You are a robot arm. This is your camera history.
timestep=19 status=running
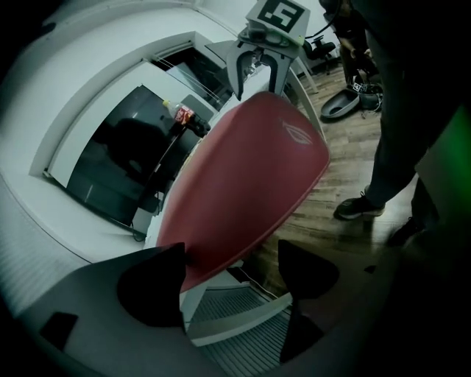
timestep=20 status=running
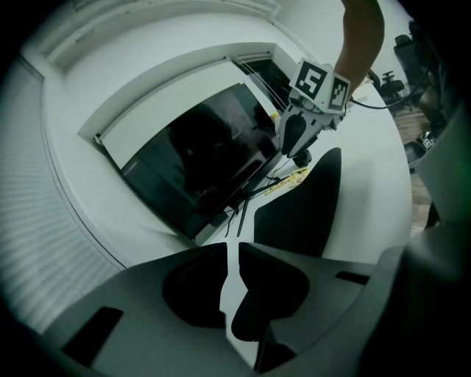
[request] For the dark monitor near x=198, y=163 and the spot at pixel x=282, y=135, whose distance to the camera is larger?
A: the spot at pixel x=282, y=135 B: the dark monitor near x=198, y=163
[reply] B
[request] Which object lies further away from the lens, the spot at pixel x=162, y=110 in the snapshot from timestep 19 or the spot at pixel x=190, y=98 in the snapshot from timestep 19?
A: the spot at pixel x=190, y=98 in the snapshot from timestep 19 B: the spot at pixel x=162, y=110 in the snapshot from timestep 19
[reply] A
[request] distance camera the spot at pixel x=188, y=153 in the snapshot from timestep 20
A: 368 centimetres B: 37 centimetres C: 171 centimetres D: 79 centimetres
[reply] B
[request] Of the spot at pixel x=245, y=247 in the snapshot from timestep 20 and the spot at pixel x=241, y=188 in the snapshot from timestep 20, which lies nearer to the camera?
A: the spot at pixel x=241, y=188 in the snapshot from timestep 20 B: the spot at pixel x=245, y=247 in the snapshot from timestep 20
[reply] B
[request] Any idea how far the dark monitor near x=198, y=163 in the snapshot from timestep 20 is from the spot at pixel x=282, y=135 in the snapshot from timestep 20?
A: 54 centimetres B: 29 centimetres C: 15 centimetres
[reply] B
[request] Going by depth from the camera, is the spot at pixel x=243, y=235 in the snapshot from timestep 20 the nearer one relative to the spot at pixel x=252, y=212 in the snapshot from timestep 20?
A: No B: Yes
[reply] B
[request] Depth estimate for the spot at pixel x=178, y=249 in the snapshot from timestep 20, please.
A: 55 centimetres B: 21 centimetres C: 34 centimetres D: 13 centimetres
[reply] A
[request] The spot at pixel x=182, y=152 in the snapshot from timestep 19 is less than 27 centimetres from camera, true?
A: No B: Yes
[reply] A
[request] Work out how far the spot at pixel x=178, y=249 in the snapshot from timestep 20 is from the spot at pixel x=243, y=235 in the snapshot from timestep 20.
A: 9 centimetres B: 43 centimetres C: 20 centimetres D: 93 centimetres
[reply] B
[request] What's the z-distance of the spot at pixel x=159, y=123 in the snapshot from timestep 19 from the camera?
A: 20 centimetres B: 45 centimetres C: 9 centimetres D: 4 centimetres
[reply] B
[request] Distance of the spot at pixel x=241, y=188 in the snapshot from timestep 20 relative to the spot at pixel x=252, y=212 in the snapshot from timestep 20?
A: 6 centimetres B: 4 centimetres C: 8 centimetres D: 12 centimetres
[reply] D
